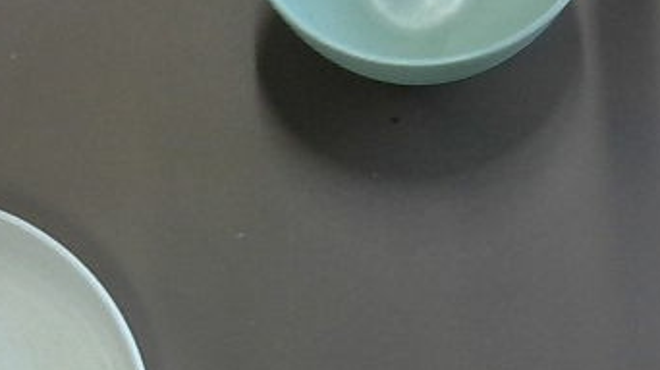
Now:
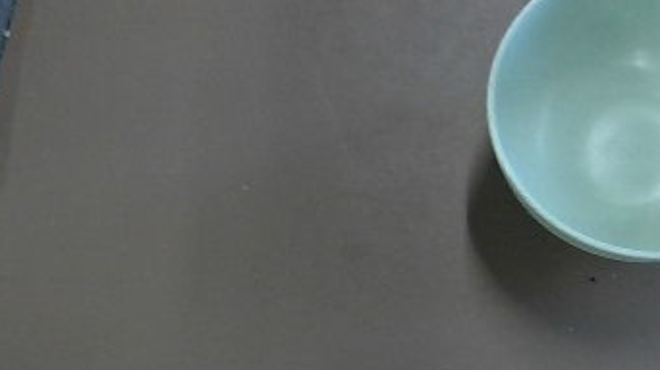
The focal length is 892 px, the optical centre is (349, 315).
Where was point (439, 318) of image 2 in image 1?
[233, 180]
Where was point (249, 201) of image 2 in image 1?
[18, 75]
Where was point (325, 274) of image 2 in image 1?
[105, 145]
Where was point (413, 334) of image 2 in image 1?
[206, 199]
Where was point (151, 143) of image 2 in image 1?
out of view
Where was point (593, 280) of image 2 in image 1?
[399, 123]
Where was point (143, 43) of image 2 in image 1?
out of view
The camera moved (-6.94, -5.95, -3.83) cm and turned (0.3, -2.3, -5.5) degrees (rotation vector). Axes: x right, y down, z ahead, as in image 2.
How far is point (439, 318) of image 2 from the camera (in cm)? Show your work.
Match in image 1: (233, 180)
Lens distortion: small
With the camera's turn undone = (233, 180) rotated by (-0.3, 2.3, 5.5) degrees = (282, 177)
Shift in x = 282 - 439 = -157 px
Pixels from centre = 282 - 349 = -67 px
Depth = (focal length * move right - pixels from centre * move ahead) / shift = (892 * (-6.94) - (-67) * (-3.83)) / (-157) = (-6190.48 - 256.61) / (-157) = -6447.09 / (-157) = 41.1 cm
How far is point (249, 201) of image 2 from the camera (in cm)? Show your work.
Match in image 1: (18, 75)
Lens distortion: small
With the camera's turn undone = (18, 75) rotated by (-0.3, 2.3, 5.5) degrees = (82, 55)
Shift in x = 82 - 249 = -167 px
Pixels from centre = 82 - 349 = -267 px
Depth = (focal length * move right - pixels from centre * move ahead) / shift = (892 * (-6.94) - (-267) * (-3.83)) / (-167) = (-6190.48 - 1022.61) / (-167) = -7213.09 / (-167) = 43.2 cm
